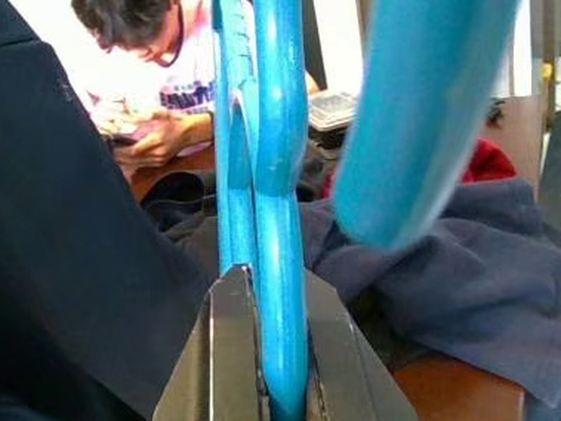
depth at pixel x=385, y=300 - 15.1 inches
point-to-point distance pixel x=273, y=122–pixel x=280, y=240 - 0.6 inches
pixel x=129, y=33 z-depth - 36.4 inches
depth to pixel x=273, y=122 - 3.0 inches
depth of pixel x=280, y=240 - 3.0 inches
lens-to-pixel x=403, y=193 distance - 3.1 inches
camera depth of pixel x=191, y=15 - 38.7 inches
